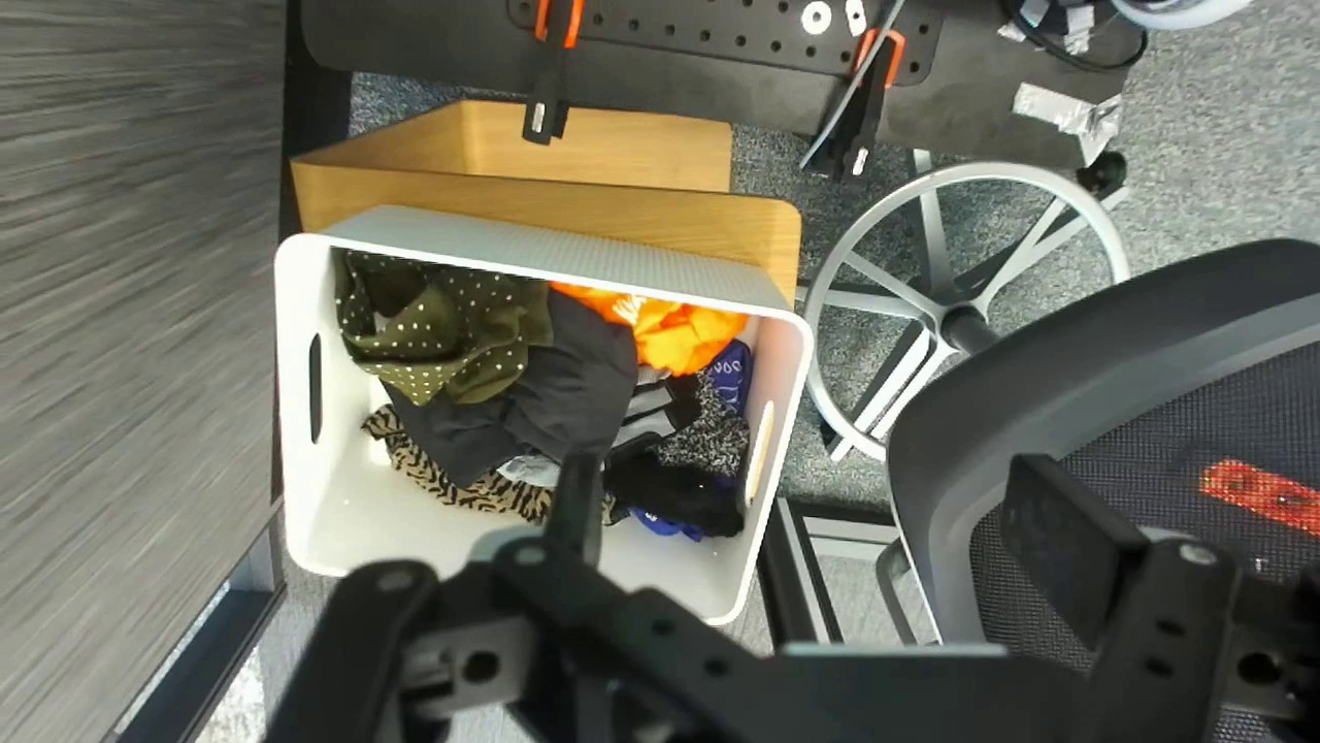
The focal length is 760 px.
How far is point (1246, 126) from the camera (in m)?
1.310
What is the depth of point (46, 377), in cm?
69.0
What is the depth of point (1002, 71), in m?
0.552
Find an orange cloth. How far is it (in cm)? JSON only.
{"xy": [685, 333], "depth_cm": 65.1}
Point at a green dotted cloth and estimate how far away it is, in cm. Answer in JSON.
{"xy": [441, 323], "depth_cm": 61.5}
